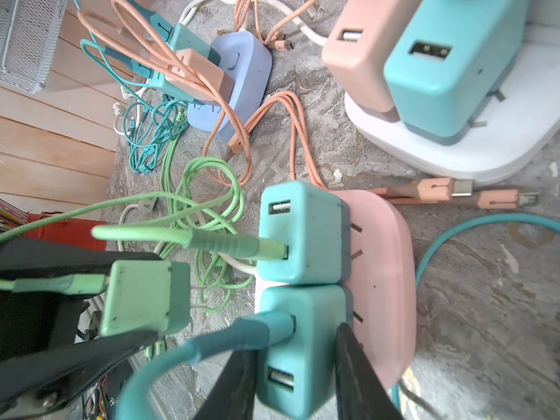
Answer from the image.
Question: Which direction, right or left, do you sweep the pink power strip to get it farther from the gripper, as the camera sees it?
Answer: right

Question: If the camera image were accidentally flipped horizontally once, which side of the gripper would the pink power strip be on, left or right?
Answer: left

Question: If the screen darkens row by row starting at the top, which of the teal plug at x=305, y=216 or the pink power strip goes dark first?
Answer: the teal plug

